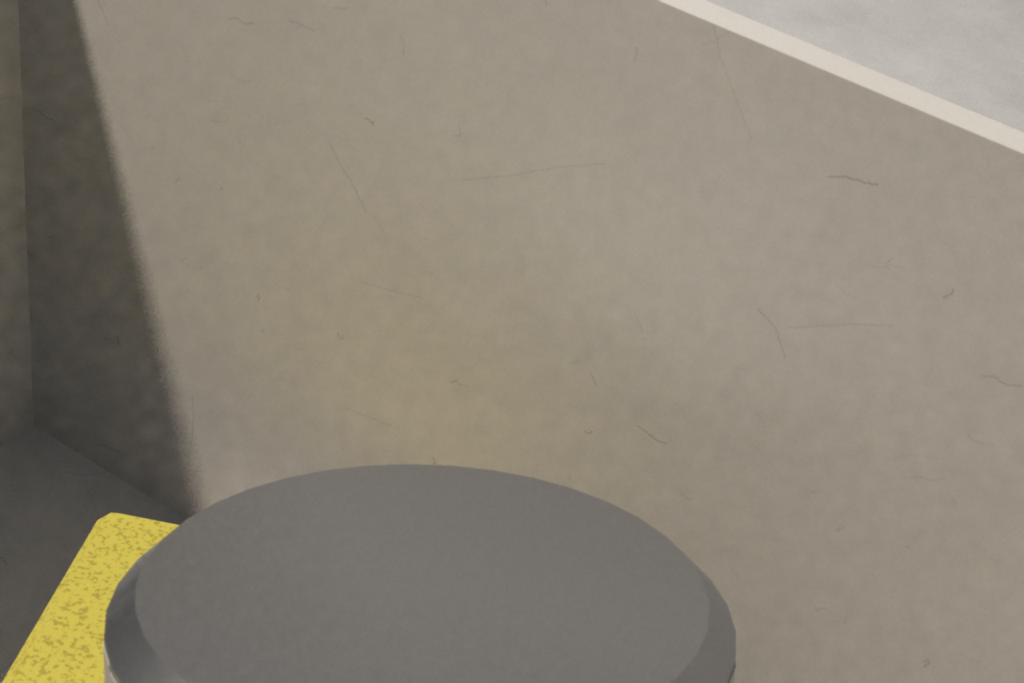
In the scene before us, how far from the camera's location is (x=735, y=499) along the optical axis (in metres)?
0.268

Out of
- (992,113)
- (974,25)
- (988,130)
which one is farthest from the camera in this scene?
(974,25)

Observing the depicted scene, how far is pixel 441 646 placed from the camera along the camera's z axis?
0.195 meters

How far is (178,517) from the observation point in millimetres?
361

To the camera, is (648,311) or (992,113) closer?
(648,311)

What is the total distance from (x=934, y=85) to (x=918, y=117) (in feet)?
1.358

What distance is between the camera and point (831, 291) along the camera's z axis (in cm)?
23.8

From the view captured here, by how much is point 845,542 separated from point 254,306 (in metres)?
0.127

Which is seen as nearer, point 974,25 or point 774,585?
point 774,585

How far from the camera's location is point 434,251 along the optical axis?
279 mm

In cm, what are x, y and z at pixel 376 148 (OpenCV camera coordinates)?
(-2.4, -3.4, 27.5)

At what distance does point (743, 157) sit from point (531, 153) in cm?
3.8

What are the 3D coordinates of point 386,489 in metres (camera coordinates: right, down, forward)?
(-0.019, 0.023, 0.237)

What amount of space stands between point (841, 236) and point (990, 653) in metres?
0.076

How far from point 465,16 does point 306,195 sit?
0.056m

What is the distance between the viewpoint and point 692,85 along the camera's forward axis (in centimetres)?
23.4

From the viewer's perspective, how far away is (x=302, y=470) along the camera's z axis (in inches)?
12.94

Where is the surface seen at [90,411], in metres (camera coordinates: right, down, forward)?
(-0.098, 0.016, 0.361)

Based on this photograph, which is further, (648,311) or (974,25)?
(974,25)

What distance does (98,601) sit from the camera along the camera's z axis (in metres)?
0.263

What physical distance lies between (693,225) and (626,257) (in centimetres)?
1.5

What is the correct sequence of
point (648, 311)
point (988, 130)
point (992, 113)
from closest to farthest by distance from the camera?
point (988, 130) → point (648, 311) → point (992, 113)

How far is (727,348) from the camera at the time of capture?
0.833ft
